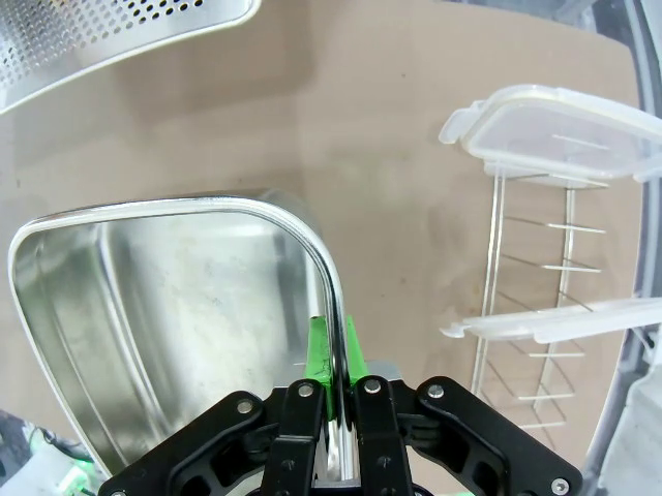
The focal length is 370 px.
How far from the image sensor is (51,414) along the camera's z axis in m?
0.46

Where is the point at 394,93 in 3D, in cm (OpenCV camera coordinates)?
(6.4, -16.4, 35.0)

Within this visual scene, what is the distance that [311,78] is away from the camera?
0.35 metres

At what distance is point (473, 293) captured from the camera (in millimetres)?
375

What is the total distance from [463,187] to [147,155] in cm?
34.2

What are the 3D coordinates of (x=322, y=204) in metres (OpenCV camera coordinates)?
(-0.009, -0.053, 0.373)

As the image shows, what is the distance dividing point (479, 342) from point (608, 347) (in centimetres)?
18.6

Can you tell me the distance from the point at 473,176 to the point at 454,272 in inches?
3.94

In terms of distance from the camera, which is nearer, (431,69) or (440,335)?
(431,69)

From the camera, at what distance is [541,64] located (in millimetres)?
330

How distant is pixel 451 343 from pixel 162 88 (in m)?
0.43

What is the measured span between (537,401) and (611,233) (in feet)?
0.72

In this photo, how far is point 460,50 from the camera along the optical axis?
1.104ft

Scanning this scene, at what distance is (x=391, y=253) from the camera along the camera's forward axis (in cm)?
37.5

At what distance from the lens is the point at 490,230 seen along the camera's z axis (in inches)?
14.31

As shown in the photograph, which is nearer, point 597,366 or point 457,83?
point 457,83

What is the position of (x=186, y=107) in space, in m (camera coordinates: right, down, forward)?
(-0.156, -0.162, 0.367)

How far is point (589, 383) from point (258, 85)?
1.723 ft

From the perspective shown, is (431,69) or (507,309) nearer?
(431,69)

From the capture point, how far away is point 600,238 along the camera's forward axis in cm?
35.2

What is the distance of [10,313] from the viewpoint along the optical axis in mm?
432
